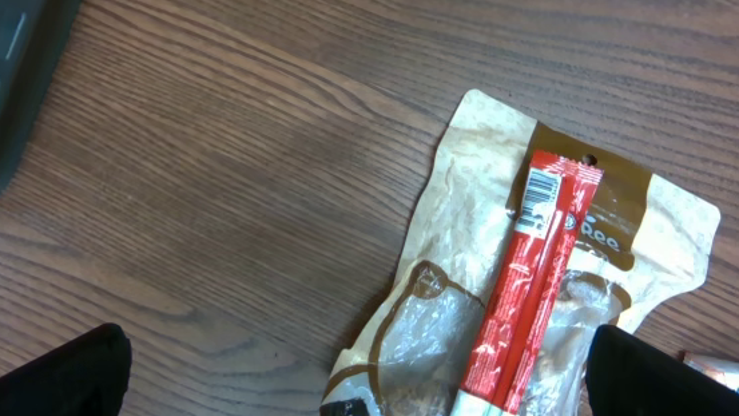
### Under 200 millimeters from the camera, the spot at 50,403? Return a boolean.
True

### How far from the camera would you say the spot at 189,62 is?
Around 258 millimeters

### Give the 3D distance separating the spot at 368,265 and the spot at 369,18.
Around 147 millimeters

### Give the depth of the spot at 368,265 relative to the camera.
Around 257 millimeters

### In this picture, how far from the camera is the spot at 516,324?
Around 216 millimeters

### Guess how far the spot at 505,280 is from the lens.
Around 219 millimeters

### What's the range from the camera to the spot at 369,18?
Around 255 millimeters

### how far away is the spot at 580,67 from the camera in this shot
Around 253 millimeters

